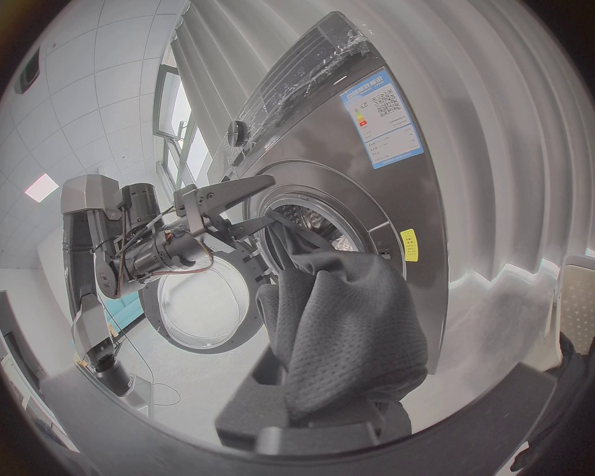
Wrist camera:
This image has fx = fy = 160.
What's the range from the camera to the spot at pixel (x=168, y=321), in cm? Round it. 39cm.
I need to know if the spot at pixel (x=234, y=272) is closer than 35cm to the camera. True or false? False.
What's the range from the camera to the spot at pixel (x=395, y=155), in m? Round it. 0.16m.
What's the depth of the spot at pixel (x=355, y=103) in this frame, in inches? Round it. 6in.
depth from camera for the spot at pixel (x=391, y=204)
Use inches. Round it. 8in.
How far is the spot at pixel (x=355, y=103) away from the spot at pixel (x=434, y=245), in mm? 215mm.
